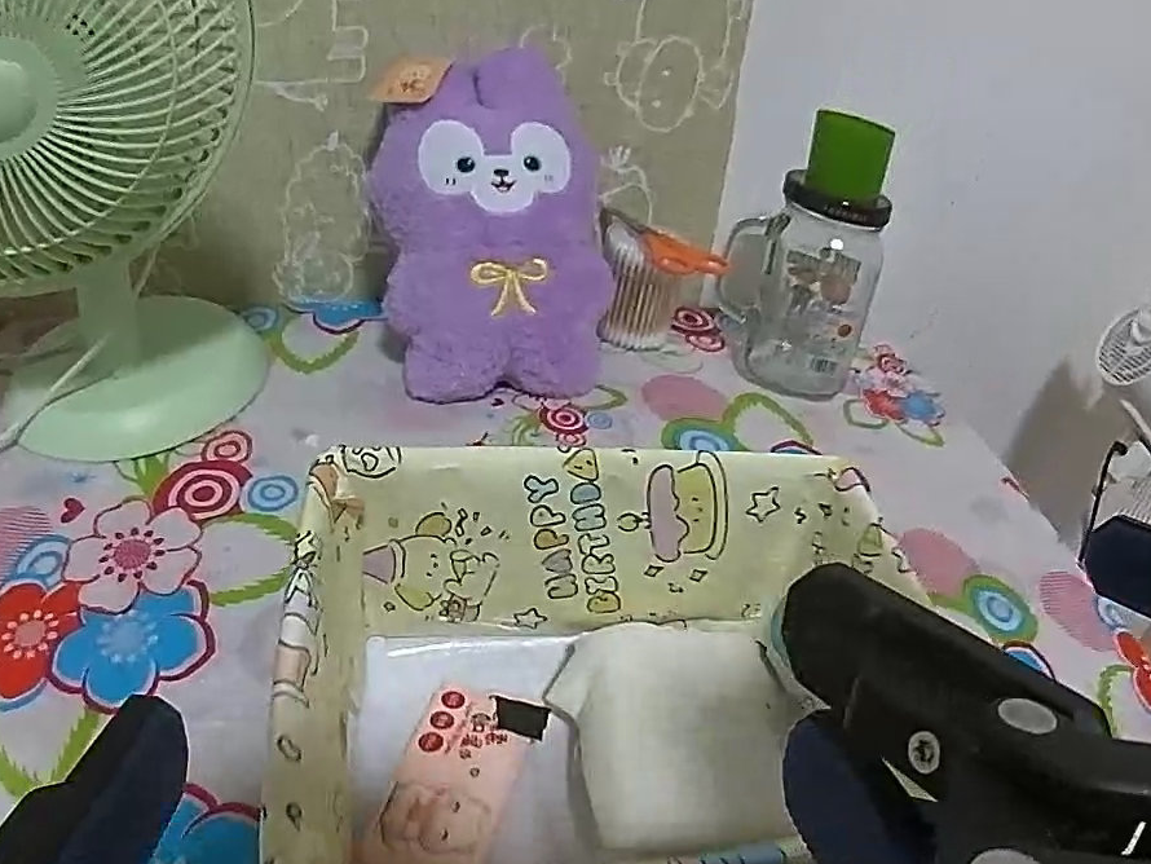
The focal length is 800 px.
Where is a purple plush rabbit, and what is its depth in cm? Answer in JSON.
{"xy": [481, 179], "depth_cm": 43.0}
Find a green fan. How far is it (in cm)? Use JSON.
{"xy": [29, 39], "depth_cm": 23.6}
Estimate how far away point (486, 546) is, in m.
0.280
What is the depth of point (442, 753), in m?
0.264
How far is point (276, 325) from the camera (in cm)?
53.4
